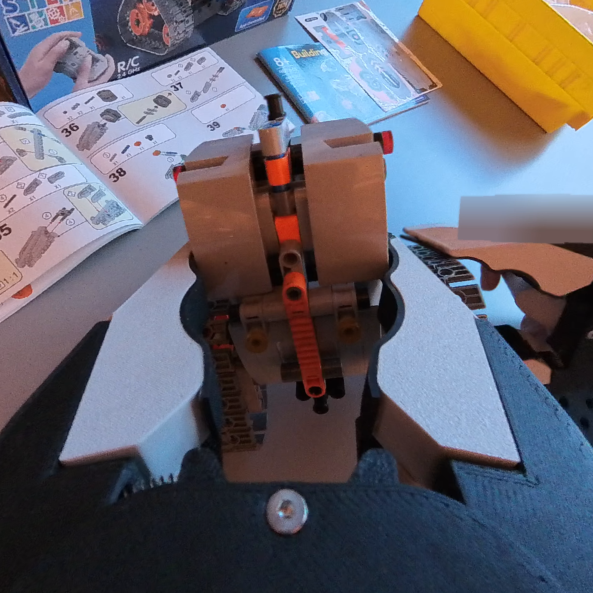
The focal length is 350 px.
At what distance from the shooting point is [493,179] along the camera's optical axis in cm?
40.6

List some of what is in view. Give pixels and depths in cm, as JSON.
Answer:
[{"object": "open instruction booklet", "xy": [18, 183], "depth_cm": 22.1}, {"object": "closed blue booklet", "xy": [335, 85], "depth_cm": 37.4}, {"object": "sticker sheet", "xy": [371, 53], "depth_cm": 41.5}, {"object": "grey tabletop", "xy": [510, 143], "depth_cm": 44.2}, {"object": "yellow bin", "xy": [518, 36], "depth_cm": 42.2}]

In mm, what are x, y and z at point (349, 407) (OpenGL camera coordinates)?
(40, -80, -263)

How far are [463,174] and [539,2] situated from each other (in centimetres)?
23.1

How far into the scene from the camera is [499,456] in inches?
2.47

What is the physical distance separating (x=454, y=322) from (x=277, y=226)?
0.059 metres

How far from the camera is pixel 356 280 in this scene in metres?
0.117

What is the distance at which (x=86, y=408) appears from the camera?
7.1 centimetres

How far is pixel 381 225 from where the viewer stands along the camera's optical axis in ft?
0.353

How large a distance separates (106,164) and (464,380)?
0.934 feet

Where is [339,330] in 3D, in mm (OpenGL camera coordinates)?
(15, -11, -121)

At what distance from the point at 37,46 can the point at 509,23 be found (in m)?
0.526

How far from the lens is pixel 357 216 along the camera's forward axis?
10.6cm

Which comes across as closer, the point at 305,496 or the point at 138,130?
the point at 305,496

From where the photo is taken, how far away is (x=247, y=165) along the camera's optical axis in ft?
0.343

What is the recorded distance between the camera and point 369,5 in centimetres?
45.4

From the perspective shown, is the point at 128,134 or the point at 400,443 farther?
the point at 128,134
